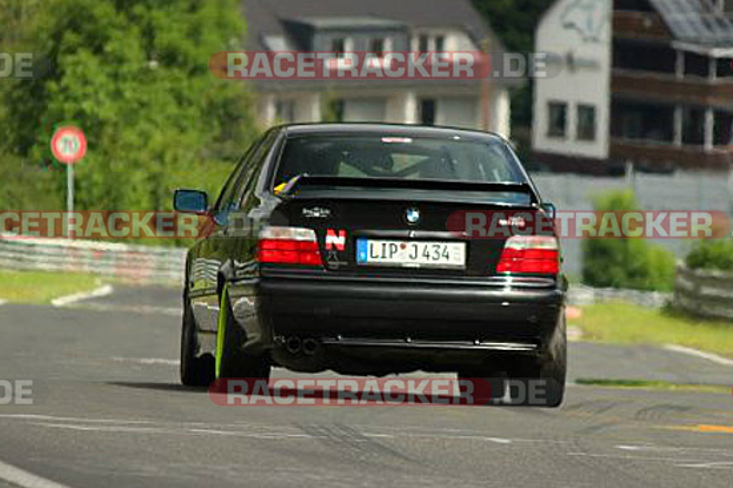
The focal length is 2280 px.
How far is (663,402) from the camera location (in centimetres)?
1524

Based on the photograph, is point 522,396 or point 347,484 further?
point 522,396

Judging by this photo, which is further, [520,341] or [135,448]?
[520,341]

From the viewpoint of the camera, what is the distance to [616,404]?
14632 mm

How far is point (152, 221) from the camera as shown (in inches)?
3053

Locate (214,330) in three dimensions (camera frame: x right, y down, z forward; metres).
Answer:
(-0.89, 0.51, 13.44)

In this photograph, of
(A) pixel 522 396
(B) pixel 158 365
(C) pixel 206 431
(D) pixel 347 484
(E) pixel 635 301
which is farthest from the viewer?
(E) pixel 635 301

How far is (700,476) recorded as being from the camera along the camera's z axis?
9.97 meters

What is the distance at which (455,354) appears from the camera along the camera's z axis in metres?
12.1

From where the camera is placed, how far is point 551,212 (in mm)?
12652

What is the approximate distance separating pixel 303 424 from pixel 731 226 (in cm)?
6484

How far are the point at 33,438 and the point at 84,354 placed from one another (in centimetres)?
870

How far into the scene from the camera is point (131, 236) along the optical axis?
7468 cm

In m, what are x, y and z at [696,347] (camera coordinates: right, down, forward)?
(4.06, 1.28, 27.98)

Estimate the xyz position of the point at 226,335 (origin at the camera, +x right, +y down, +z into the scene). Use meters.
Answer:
(-0.78, 0.51, 12.73)

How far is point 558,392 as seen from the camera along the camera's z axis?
13.1 m

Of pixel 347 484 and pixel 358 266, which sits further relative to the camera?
pixel 358 266

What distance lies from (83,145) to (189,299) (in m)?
37.6

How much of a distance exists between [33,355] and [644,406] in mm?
5664

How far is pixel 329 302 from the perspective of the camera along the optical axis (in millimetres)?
11953

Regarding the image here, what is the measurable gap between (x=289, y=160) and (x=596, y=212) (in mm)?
61171

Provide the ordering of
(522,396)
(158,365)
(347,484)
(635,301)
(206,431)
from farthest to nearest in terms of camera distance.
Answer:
(635,301) → (158,365) → (522,396) → (206,431) → (347,484)

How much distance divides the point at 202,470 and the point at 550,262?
330 centimetres
